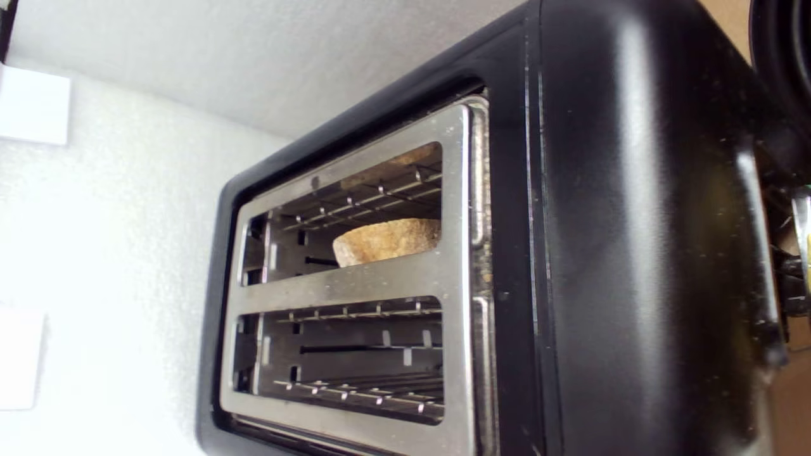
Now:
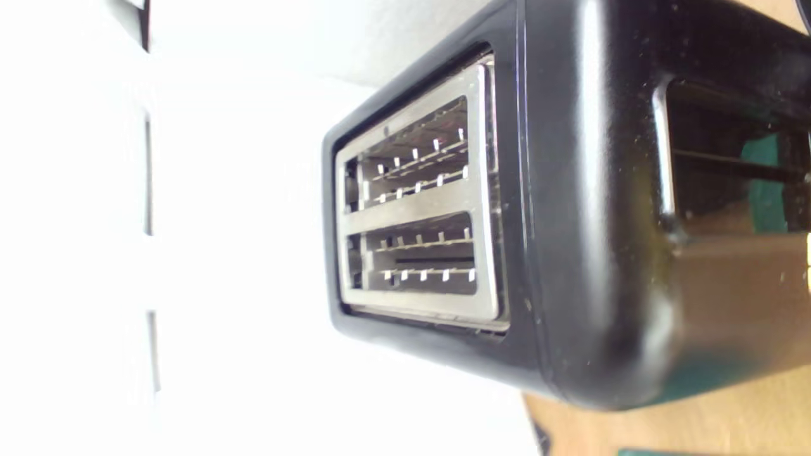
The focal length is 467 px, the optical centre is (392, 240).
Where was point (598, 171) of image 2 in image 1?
[665, 256]
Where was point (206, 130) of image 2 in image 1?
[62, 162]
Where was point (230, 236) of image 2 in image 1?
[72, 305]
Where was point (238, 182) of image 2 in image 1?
[96, 233]
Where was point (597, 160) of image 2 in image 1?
[663, 239]
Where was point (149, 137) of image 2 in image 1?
out of view
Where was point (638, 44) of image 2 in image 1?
[709, 87]
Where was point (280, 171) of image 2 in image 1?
[158, 225]
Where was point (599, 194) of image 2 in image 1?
[669, 290]
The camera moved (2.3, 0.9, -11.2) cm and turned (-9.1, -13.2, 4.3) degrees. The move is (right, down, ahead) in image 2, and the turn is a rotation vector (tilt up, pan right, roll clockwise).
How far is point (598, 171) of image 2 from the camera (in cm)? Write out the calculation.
Match in image 1: (665, 256)
Lens distortion: small
Without the rotation = (665, 256) rotated by (9.1, 13.2, -4.3) degrees = (838, 148)
Disparity in x = 838 - 598 = 240 px
Pixels from centre = 838 - 392 = 446 px
Depth = (focal length · move right - pixels from centre · move ahead) / disparity = (467 · 2.3 - 446 · (-11.2)) / 240 = (1074.1 - (-4995.2)) / 240 = 6069.3 / 240 = 25.3 cm
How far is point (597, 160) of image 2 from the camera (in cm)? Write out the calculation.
Match in image 1: (663, 239)
Lens distortion: small
Without the rotation = (663, 239) rotated by (9.1, 13.2, -4.3) degrees = (836, 127)
Disparity in x = 836 - 597 = 239 px
Pixels from centre = 836 - 392 = 444 px
Depth = (focal length · move right - pixels from centre · move ahead) / disparity = (467 · 2.3 - 444 · (-11.2)) / 239 = (1074.1 - (-4972.8)) / 239 = 6046.9 / 239 = 25.3 cm
